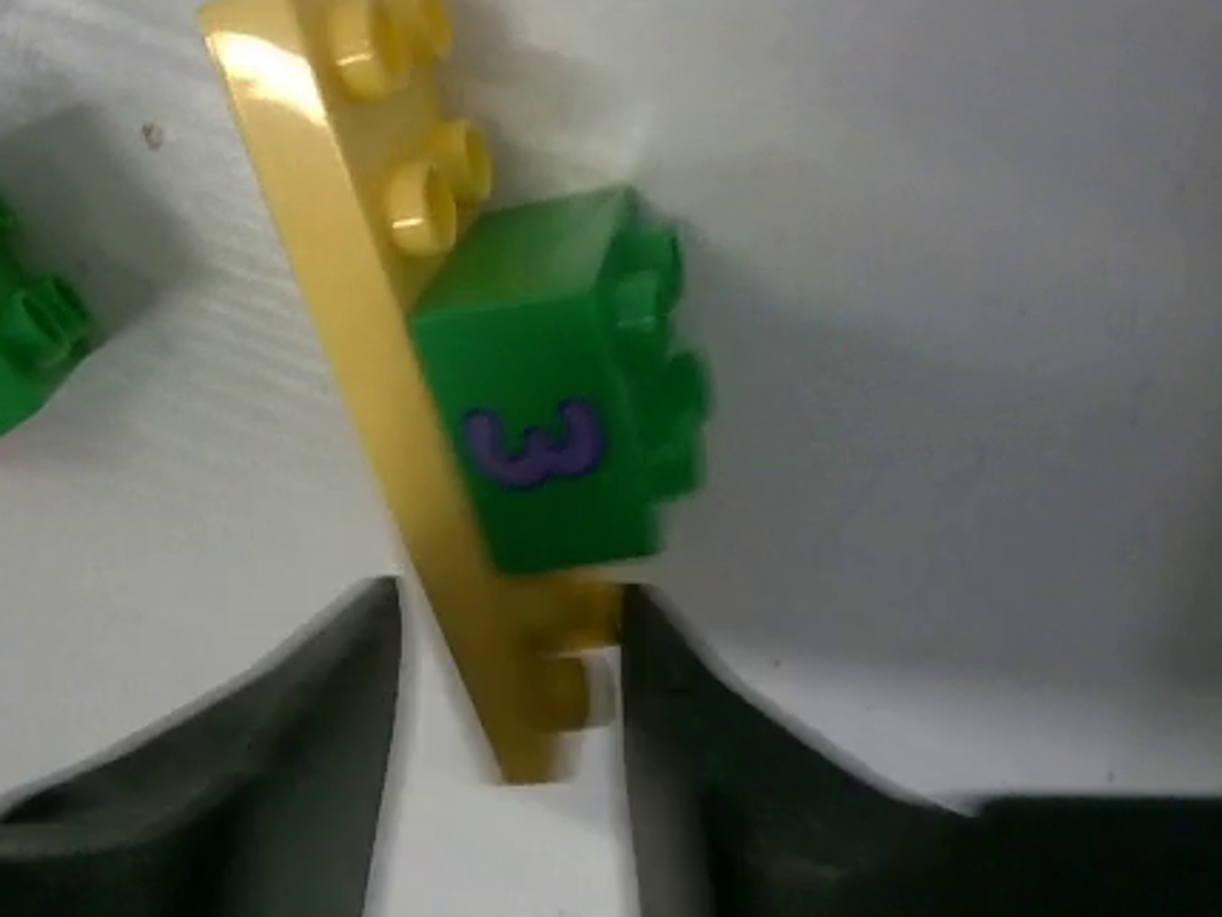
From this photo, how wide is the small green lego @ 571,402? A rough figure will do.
Roughly 1 inch.
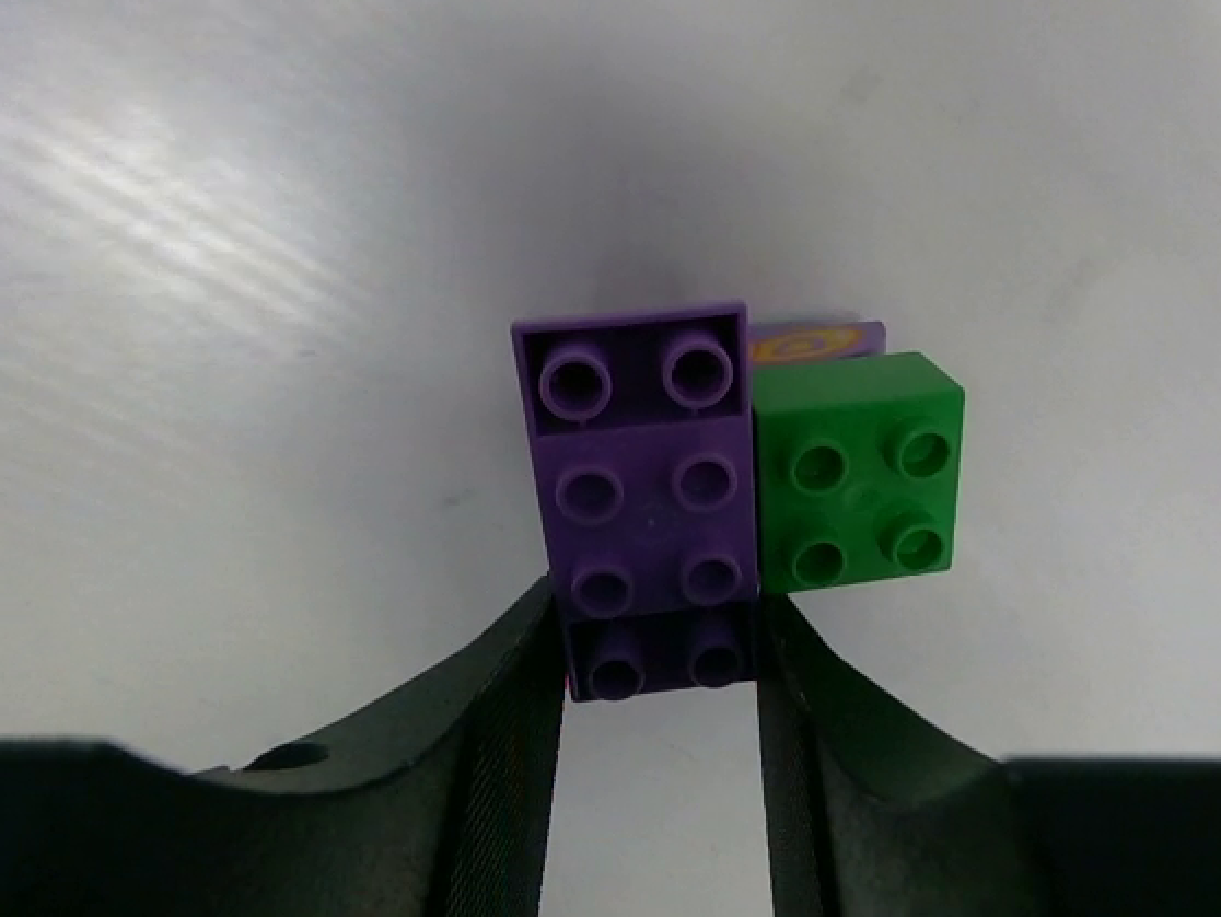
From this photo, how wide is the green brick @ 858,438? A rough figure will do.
Roughly 1 inch.
